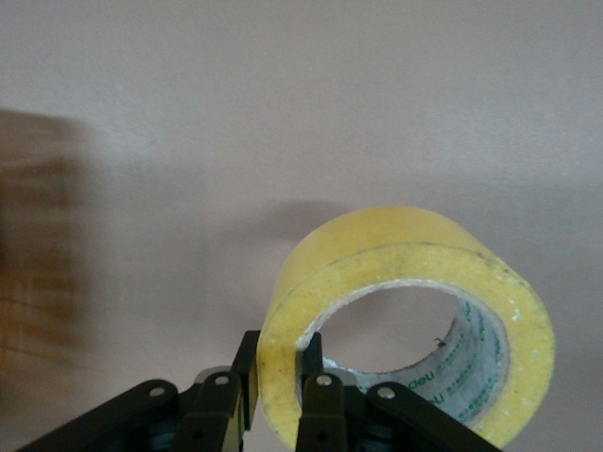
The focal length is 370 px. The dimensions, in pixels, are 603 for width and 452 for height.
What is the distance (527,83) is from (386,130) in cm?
9.5

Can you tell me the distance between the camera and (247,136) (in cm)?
24.5

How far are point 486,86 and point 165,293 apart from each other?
262 mm

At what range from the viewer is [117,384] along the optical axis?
27.7 centimetres

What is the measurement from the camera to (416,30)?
0.231 meters

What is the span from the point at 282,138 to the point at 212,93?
0.179 feet

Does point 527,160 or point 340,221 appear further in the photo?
point 527,160

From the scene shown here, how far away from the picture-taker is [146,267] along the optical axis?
262 mm

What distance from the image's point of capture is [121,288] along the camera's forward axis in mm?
264

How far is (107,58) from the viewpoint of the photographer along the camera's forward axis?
0.781 feet

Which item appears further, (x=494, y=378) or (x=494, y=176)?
(x=494, y=176)

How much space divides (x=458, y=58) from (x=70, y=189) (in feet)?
0.902

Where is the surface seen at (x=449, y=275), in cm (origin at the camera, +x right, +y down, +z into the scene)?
(4.8, 1.5, 11.9)

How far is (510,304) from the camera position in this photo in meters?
0.122

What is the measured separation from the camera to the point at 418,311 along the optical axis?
0.863 feet

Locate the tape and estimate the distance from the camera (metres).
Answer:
(406, 250), 0.117 metres

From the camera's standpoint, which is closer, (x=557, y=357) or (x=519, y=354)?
(x=519, y=354)

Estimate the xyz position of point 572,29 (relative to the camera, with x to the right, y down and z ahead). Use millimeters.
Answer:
(169, -126, 229)
